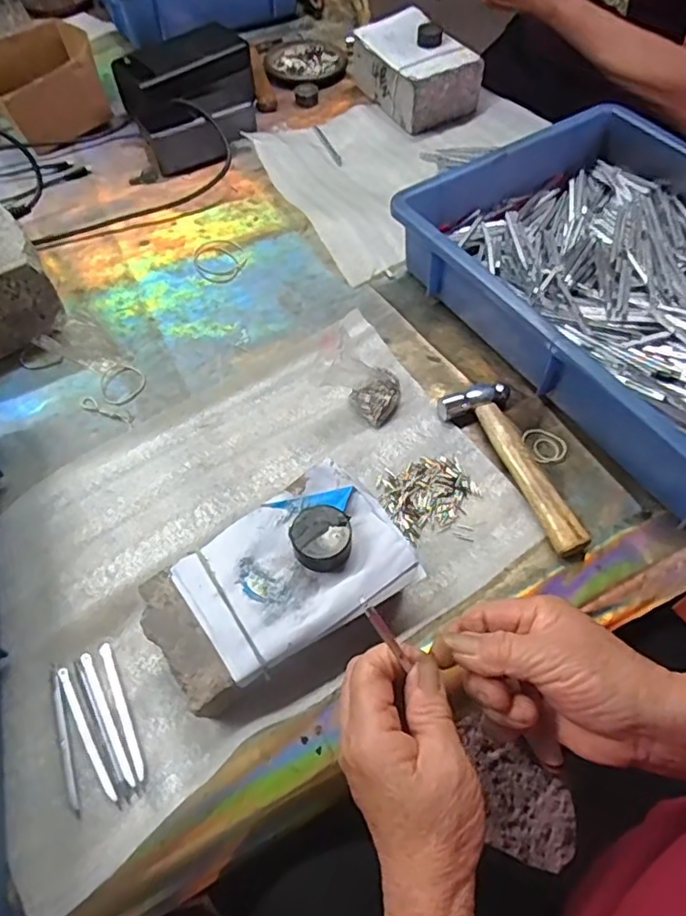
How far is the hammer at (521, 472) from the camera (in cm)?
46.9
